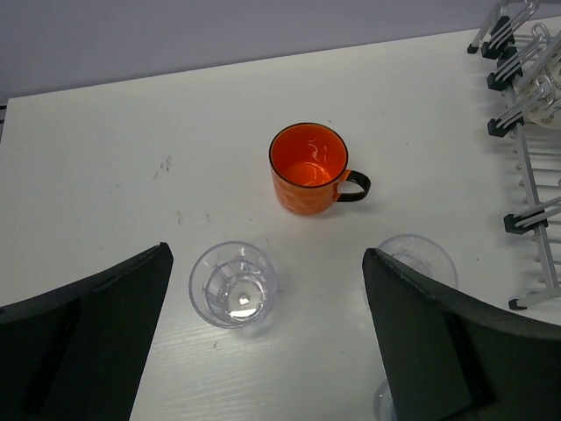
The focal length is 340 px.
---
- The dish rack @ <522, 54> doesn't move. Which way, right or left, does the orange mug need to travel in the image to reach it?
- right
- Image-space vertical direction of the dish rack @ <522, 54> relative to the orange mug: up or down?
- up
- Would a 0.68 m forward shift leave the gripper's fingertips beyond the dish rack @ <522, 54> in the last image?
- yes
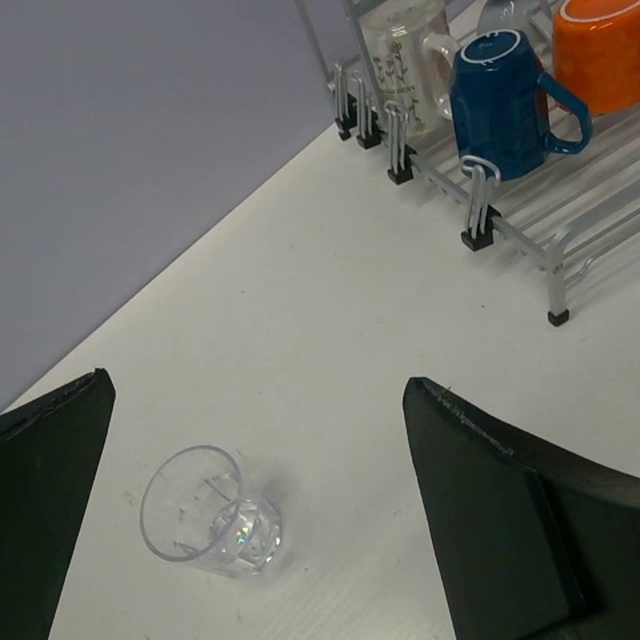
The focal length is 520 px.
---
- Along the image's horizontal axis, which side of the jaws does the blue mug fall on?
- right
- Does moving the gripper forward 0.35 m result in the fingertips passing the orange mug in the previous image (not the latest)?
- yes
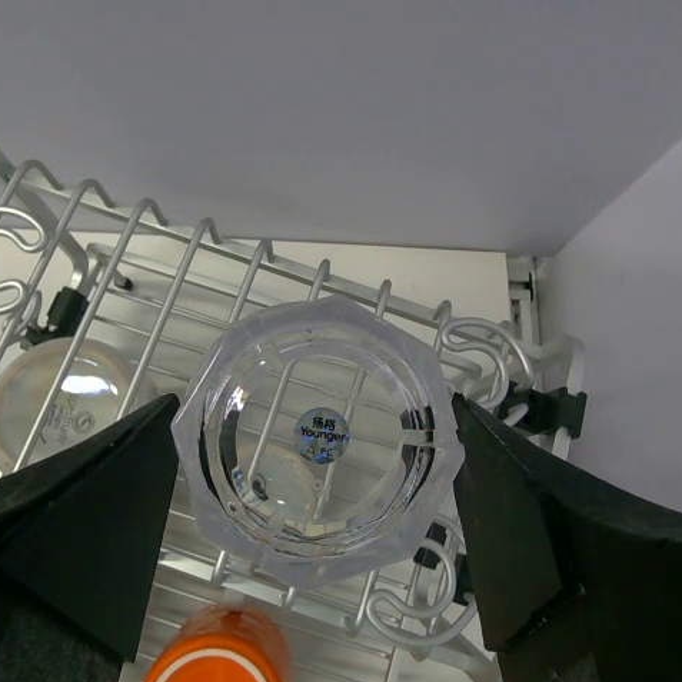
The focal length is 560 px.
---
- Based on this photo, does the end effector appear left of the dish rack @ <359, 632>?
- yes
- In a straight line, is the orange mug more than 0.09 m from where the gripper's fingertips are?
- yes
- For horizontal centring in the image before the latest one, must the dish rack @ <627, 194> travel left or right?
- left
